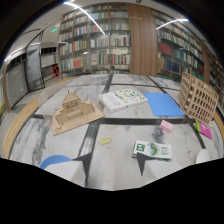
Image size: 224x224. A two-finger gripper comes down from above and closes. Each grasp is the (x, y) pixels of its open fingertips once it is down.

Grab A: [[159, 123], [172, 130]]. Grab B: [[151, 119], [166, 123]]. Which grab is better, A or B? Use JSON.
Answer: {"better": "A", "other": "slips"}

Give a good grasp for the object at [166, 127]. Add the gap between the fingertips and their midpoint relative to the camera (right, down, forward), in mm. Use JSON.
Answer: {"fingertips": [[159, 123], [172, 130]], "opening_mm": 79, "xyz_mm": [261, 71, 361]}

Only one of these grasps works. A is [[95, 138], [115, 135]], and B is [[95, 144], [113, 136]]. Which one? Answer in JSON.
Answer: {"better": "B", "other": "slips"}

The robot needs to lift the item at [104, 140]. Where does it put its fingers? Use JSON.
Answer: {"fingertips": [[102, 137], [107, 145]]}

